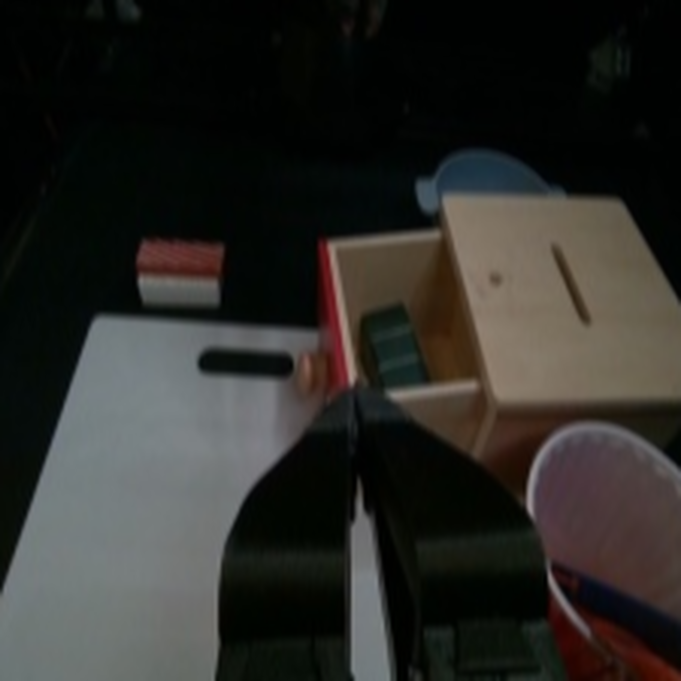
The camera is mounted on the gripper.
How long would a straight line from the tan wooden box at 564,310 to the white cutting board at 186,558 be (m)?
~0.28m

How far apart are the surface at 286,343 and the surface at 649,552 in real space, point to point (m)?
~0.29m

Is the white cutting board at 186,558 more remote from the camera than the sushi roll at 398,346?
Nope

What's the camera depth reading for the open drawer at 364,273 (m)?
~0.37m

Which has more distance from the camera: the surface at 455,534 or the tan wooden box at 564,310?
The tan wooden box at 564,310

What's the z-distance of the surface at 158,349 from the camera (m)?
~0.40m

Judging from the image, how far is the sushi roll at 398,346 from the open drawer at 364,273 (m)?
~0.05m

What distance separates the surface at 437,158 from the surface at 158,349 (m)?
~0.41m

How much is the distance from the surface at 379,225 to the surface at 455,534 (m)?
~0.48m

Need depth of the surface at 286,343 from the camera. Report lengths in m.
~0.42m

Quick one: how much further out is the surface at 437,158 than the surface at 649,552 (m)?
~0.35m

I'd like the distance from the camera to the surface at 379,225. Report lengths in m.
~0.53m

